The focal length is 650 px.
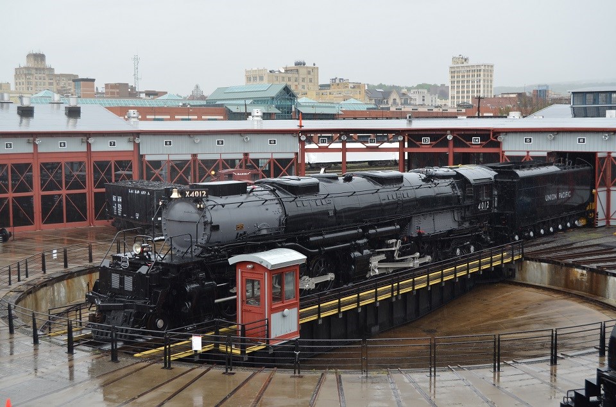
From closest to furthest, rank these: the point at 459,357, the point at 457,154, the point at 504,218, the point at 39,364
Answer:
1. the point at 39,364
2. the point at 459,357
3. the point at 504,218
4. the point at 457,154

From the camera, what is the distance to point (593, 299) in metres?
30.1

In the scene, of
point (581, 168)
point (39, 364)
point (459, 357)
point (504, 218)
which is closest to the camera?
point (39, 364)

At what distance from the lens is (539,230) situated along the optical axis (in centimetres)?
3878

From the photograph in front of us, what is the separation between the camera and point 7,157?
3922 centimetres

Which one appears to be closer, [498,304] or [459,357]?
[459,357]

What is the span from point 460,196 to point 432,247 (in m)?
3.18

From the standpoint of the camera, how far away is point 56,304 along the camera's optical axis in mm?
28141

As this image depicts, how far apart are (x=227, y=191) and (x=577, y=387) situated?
1217 cm

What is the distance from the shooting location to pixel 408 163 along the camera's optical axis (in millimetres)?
49938

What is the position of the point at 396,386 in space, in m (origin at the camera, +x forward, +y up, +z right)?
(16.41, -4.60, 2.22)

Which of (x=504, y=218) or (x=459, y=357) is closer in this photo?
(x=459, y=357)

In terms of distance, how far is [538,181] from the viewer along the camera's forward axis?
3662 cm

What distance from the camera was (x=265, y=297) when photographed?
19.7m

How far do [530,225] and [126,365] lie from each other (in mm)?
26460

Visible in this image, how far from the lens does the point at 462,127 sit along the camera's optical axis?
4588cm

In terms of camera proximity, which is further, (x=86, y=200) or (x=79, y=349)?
(x=86, y=200)

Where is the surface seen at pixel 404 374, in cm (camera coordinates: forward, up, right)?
(1747, -459, 259)

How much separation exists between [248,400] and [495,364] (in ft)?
23.4

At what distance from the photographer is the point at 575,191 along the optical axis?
41.3 metres

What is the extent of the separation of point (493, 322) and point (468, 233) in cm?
605

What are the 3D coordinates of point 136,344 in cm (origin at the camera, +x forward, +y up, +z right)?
(1920, -416, -505)

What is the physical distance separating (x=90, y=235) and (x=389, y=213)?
20.1 metres
